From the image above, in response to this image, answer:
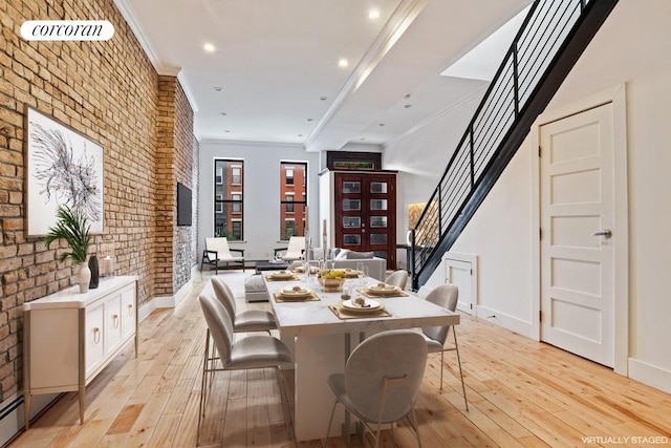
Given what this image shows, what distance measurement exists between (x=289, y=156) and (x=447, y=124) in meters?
4.64

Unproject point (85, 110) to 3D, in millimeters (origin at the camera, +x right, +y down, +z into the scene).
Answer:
(-2119, -960, 3041)

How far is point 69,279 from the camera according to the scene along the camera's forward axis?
2773 mm

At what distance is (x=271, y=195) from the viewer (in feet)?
33.0

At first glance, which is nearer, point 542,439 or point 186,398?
point 542,439

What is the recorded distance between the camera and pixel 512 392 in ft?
8.65

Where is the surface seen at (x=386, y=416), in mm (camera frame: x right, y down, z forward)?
(224, 844, 1578)

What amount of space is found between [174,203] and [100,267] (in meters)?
2.32

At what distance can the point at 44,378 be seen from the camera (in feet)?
7.19

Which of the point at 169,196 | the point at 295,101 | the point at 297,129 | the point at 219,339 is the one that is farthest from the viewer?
the point at 297,129

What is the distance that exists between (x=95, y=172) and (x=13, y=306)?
1.48 meters

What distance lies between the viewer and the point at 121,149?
3854 millimetres

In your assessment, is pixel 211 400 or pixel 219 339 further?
pixel 211 400

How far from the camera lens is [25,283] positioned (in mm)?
2238

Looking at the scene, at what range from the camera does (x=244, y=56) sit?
4754 millimetres

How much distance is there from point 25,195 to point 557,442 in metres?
3.50

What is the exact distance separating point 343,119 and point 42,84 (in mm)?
5072

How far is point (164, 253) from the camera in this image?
5199mm

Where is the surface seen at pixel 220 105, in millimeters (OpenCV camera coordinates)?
(-2177, -2247, 6805)

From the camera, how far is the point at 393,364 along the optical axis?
59.1 inches

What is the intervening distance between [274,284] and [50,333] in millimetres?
1426

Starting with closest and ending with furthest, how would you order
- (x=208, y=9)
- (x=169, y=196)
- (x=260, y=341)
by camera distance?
(x=260, y=341)
(x=208, y=9)
(x=169, y=196)

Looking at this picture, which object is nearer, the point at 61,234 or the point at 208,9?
the point at 61,234
